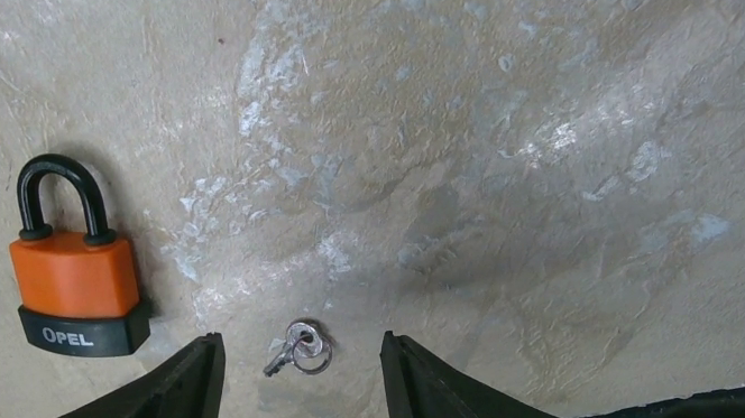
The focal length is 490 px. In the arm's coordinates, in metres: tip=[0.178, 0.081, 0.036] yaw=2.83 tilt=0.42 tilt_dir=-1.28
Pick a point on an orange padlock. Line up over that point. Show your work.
Orange padlock: pixel (75, 277)
Spot straight below the gripper: (324, 288)
Gap right in the image: about -0.082 m
Gap up in the image: about 0.006 m
Image right, in the arm's axes = (cos(yaw), sin(yaw)) = (cos(2.83), sin(2.83)) = (-0.952, 0.307)
Image up, in the arm's axes = (-sin(yaw), cos(yaw)) = (-0.307, -0.952)
Move = gap right * image right + gap up * image up = -0.082 * (-0.952, 0.307) + 0.006 * (-0.307, -0.952) = (0.076, -0.031) m
Target = tip + move = (0.178, 0.081) + (0.076, -0.031) = (0.254, 0.050) m
Distance to move = sqrt(0.076^2 + (-0.031)^2) = 0.082 m
Lined up before moving (within 0.02 m)? 0.082 >= 0.02, so no
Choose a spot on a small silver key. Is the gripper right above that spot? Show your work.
Small silver key: pixel (300, 347)
Spot straight below the gripper: (324, 288)
Gap right in the image: about -0.009 m
Gap up in the image: about -0.027 m
Image right, in the arm's axes = (cos(yaw), sin(yaw)) = (cos(2.83), sin(2.83)) = (-0.952, 0.307)
Image up, in the arm's axes = (-sin(yaw), cos(yaw)) = (-0.307, -0.952)
Move = gap right * image right + gap up * image up = -0.009 * (-0.952, 0.307) + (-0.027) * (-0.307, -0.952) = (0.017, 0.023) m
Target = tip + move = (0.178, 0.081) + (0.017, 0.023) = (0.195, 0.104) m
Distance to move = sqrt(0.017^2 + 0.023^2) = 0.029 m
Lined up (within 0.02 m)? 0.029 >= 0.02, so no
